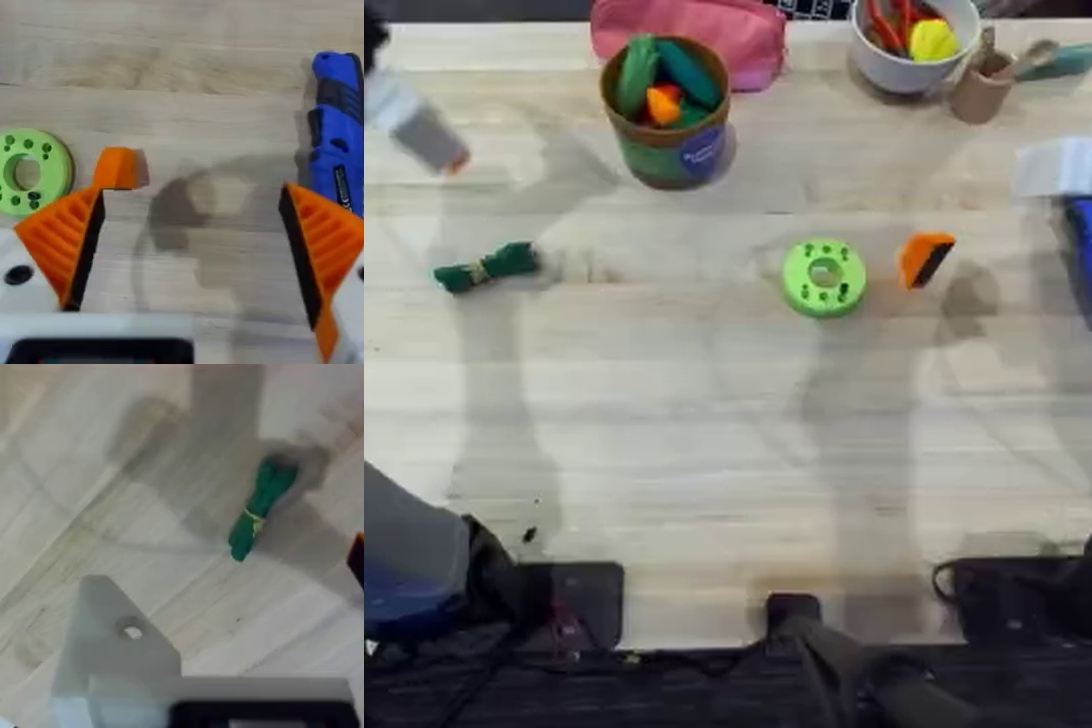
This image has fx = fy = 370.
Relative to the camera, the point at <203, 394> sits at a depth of 0.333m.
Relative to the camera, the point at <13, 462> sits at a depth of 0.366m.
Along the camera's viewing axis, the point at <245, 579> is 0.398m out.
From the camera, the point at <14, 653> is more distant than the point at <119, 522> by 0.072m.
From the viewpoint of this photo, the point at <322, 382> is 0.324m away.
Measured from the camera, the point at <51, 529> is 0.391m away.
